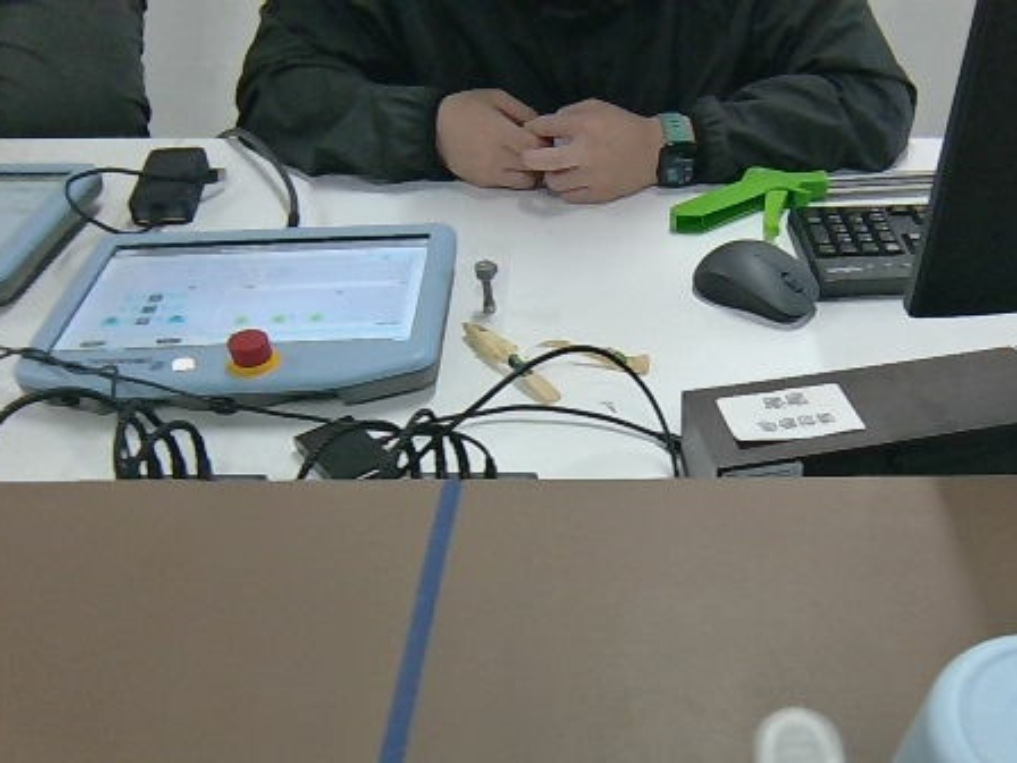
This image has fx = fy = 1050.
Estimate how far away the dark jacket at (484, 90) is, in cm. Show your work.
Real size ≈ 69.2 cm
Edge pixels: (237, 90), (913, 90)
Size in pixels = 913 − 237 = 676 px
Depth = focal length × real size / size in pixels = 1050 × 69.2 / 676 = 107.5 cm
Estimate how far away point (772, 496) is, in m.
0.529
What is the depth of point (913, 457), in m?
0.631
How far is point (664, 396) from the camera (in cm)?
76.7
